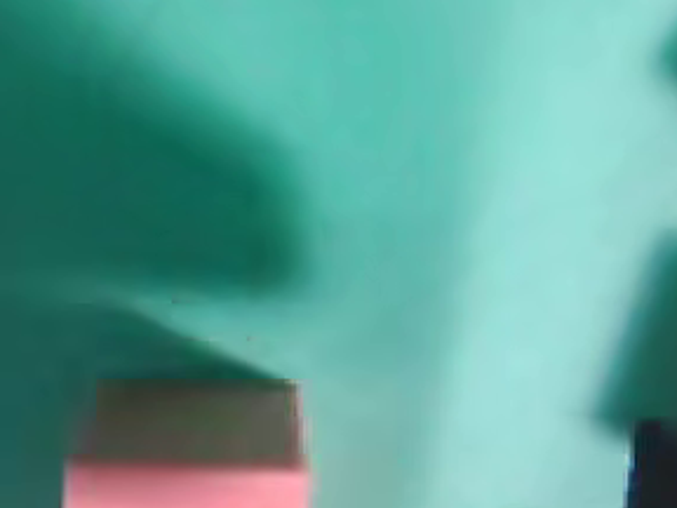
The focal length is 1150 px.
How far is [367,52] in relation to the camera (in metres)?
0.164

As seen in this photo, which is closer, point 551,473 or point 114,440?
point 114,440

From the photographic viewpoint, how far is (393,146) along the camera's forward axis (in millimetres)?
168

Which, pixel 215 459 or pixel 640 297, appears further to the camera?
pixel 640 297

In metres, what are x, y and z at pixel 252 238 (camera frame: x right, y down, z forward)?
(-0.013, -0.002, 0.170)

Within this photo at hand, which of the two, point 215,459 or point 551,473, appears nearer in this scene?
point 215,459

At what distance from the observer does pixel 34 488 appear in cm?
17.9

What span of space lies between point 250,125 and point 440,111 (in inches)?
1.08

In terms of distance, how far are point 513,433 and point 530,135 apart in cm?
4.6

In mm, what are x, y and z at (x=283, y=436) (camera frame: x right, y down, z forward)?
(-8, 24, 158)

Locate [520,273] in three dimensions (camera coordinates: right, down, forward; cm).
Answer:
(2.7, 0.3, 17.4)

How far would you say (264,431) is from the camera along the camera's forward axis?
159 millimetres

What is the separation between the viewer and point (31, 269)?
0.555ft

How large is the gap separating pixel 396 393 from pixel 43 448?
0.054m

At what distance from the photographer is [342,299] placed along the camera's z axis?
174 mm

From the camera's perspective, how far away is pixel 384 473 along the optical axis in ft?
0.595

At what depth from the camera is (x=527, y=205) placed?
17.1cm

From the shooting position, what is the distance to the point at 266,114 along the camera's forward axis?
0.165m
